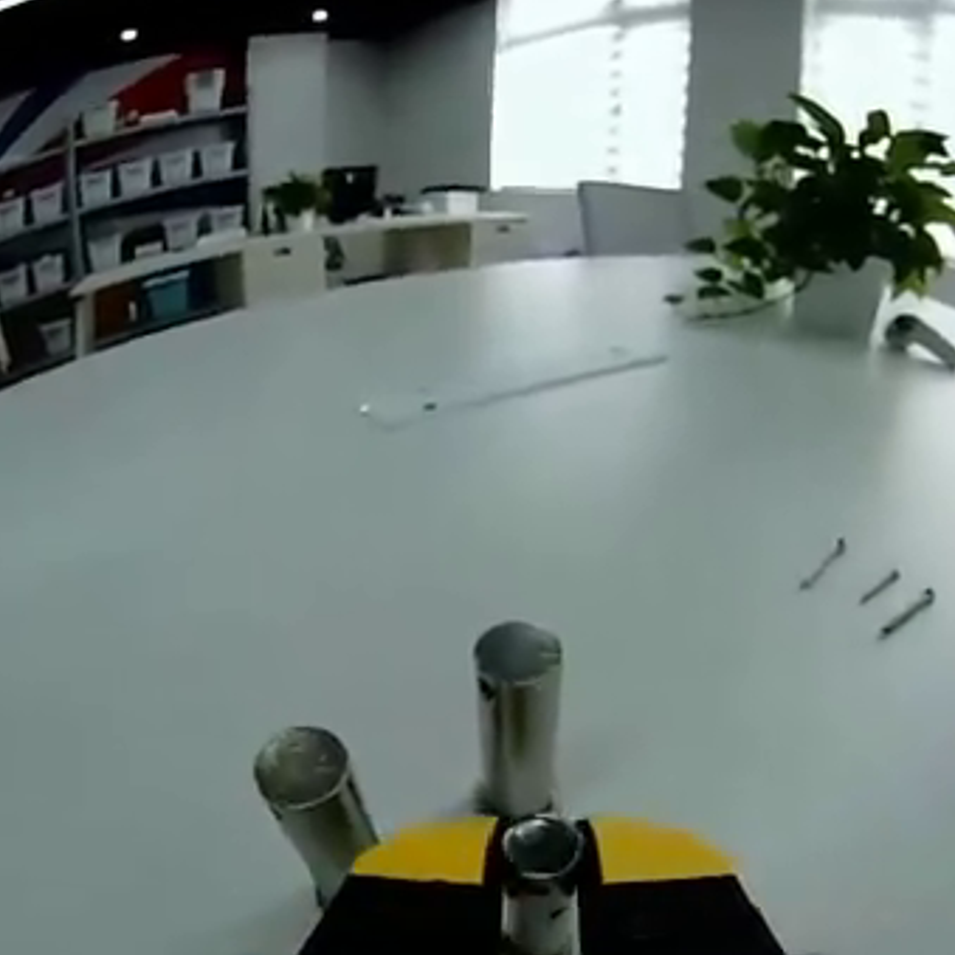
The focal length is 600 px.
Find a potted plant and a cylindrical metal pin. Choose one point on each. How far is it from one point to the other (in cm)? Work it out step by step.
Potted plant: pixel (838, 215), depth ~ 63.8 cm
Cylindrical metal pin: pixel (519, 657), depth ~ 12.9 cm
Difference in the image plane ~ 64.8 cm
Depth difference = 63.8 - 12.9 = 50.9 cm
Distance = sqrt(difference in the image plane**2 + depth difference**2) = sqrt(64.8**2 + 50.9**2) = 82.4 cm
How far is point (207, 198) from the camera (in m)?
3.530
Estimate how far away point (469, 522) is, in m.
0.291
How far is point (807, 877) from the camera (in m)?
0.143
